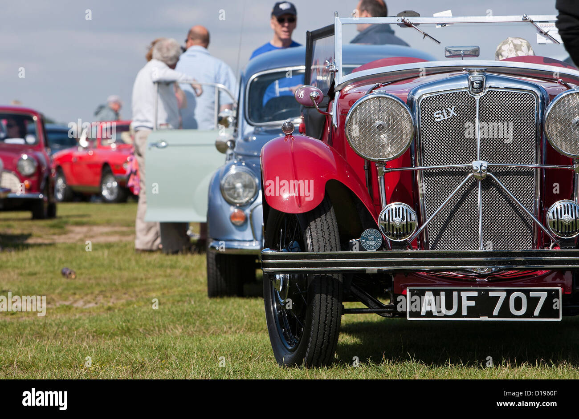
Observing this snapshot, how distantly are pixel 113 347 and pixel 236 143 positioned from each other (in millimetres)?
4518

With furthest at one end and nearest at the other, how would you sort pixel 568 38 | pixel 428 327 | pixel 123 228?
1. pixel 123 228
2. pixel 428 327
3. pixel 568 38

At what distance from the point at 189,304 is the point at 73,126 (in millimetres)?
23677

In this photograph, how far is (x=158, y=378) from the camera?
662 centimetres

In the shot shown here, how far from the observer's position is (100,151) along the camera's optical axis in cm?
3528

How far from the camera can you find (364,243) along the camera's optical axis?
21.4 feet

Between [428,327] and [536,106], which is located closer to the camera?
[536,106]

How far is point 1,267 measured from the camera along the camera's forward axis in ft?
48.3

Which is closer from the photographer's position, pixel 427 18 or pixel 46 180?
pixel 427 18

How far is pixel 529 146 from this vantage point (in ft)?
21.5

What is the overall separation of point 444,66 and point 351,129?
117cm

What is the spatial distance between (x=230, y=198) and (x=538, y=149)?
14.9ft

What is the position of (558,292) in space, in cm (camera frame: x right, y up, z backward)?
(117, -36, -619)

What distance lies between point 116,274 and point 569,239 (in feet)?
26.1

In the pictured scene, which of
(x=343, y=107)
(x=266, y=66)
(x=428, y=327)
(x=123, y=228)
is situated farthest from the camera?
(x=123, y=228)

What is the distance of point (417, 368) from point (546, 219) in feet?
3.02

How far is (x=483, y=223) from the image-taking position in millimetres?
6566

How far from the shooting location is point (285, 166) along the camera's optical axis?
6.77m

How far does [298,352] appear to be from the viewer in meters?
6.62

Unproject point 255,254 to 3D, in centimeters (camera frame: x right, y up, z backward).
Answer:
(-26, -34, -1077)

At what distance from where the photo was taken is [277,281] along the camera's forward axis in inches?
277
